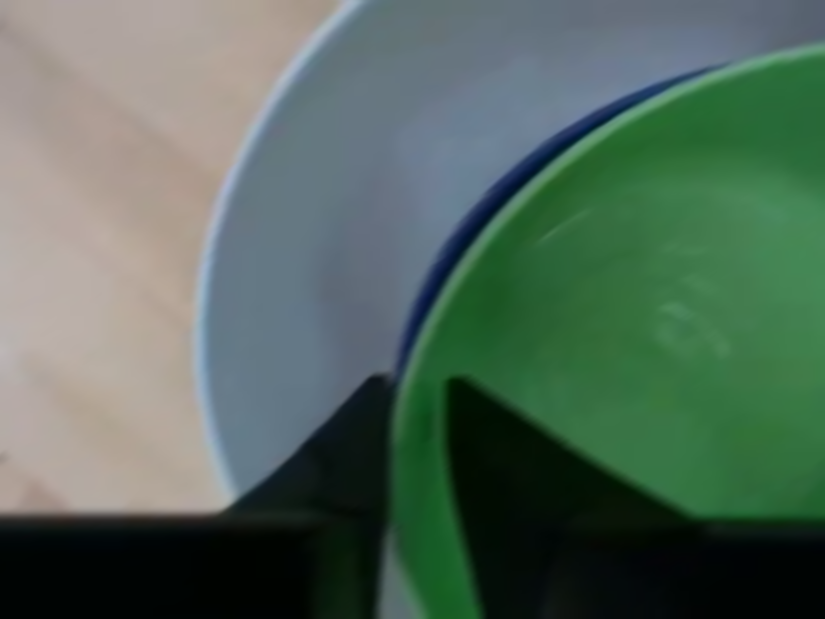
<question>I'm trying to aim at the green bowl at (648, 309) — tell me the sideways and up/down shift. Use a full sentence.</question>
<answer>The sideways and vertical offset from the gripper's axis to the green bowl at (648, 309) is 5.7 centimeters right and 0.8 centimeters up.</answer>
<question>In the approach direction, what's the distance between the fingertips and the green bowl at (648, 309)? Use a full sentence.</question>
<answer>The approach depth from the fingertips to the green bowl at (648, 309) is about 3.0 centimeters.</answer>
